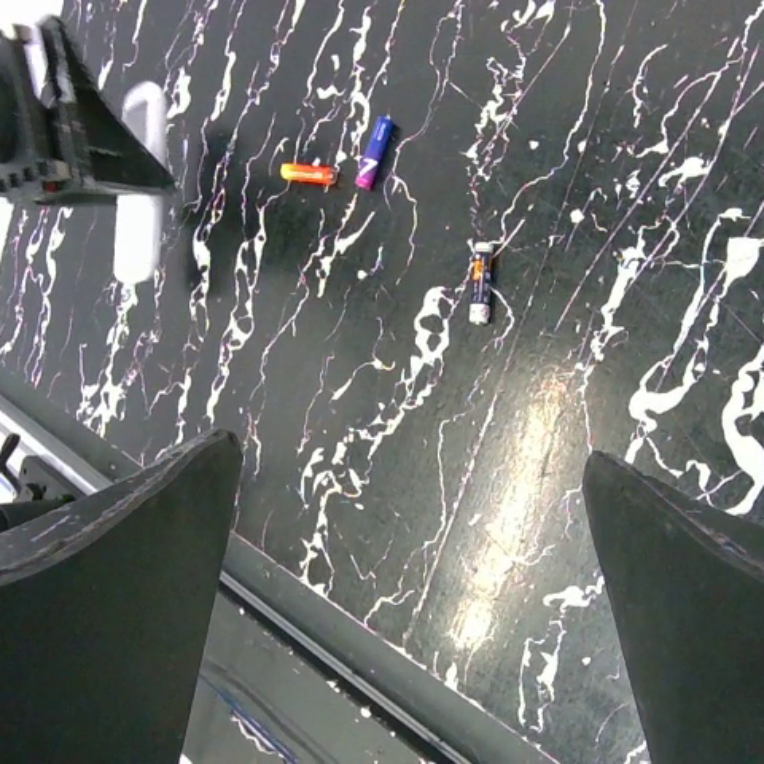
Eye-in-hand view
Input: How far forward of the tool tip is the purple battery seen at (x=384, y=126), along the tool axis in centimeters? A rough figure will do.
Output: about 28 cm
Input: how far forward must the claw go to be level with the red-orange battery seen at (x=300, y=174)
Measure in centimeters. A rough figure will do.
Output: about 29 cm
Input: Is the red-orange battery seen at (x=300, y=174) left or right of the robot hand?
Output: left
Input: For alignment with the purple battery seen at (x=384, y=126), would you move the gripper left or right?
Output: left
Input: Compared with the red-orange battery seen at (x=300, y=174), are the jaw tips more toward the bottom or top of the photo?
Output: bottom
